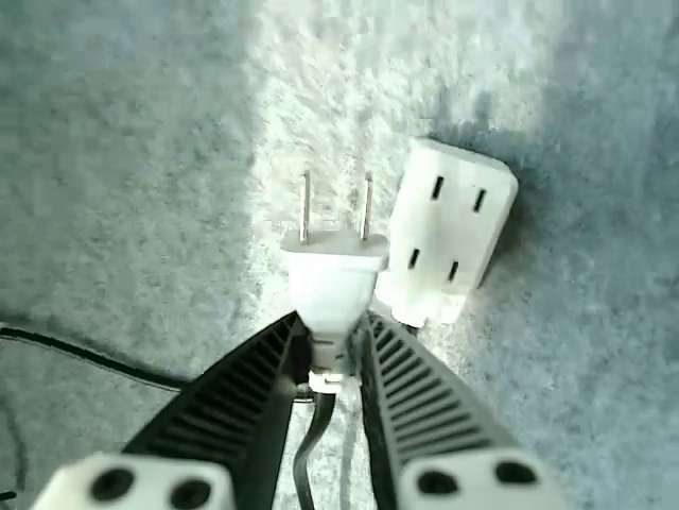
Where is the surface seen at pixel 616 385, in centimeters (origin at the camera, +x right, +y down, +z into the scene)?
(9.4, 4.4, 16.2)

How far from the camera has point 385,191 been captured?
0.151m

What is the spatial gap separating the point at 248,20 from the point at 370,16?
0.114 ft

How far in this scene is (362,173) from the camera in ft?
0.492

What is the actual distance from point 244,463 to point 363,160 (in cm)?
9.6

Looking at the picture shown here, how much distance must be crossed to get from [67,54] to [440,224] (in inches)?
4.92

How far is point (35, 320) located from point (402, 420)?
16.6 centimetres

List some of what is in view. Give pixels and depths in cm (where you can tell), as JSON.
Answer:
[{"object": "white plug", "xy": [332, 265], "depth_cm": 11.2}, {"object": "black cord", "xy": [302, 456]}, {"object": "white outlet block", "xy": [446, 244], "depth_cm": 13.6}, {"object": "grey carpeted worktop", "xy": [127, 160], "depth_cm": 15.9}]

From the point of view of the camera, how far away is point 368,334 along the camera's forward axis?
119 millimetres

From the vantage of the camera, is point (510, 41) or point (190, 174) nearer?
point (510, 41)

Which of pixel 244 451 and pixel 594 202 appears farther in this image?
pixel 594 202

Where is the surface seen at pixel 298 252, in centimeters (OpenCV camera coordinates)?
(-0.9, -0.1, 11.1)

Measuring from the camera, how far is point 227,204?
160 mm

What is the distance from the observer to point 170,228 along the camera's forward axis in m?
0.167

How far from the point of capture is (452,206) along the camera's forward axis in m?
0.131

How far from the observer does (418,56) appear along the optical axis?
135 mm

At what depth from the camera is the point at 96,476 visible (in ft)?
0.236

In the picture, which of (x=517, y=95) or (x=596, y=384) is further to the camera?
(x=596, y=384)
